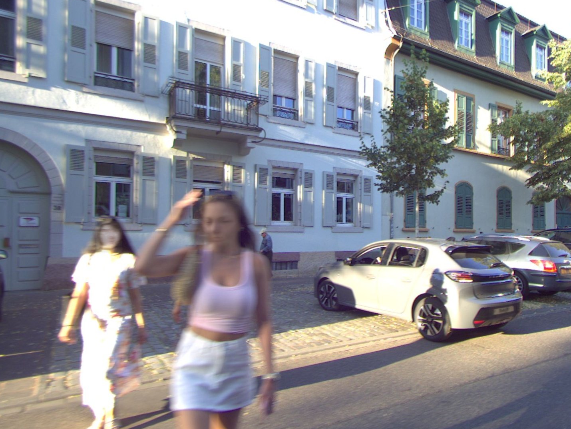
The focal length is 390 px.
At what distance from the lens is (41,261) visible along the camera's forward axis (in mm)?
10290

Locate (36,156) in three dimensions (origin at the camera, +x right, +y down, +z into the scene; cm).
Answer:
(-616, -137, 1011)

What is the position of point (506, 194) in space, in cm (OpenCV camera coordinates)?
(1129, -98, 1963)

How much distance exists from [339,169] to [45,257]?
9534 mm

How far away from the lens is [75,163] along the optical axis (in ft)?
34.3

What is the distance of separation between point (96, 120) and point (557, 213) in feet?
79.9

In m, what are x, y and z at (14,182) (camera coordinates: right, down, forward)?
(-6.68, -0.74, 10.08)

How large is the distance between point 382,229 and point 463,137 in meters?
6.48

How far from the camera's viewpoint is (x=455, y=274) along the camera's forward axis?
553 centimetres

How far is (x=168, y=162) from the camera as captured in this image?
1158 cm

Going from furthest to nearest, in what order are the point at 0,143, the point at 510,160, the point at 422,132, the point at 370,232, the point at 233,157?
the point at 510,160
the point at 370,232
the point at 233,157
the point at 0,143
the point at 422,132

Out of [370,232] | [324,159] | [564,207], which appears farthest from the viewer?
[564,207]

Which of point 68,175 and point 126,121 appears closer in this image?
point 68,175

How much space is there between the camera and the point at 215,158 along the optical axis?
12.4 m

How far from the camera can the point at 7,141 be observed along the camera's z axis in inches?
394

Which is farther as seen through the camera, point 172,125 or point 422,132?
point 172,125

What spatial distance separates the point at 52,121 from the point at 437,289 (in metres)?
9.87

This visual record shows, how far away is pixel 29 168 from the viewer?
10.2 m

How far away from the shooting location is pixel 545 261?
8772mm

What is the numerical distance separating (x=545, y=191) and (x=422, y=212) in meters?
5.37

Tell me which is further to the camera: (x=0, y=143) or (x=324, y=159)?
(x=324, y=159)

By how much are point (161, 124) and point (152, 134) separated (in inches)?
14.7

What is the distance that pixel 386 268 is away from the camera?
629cm
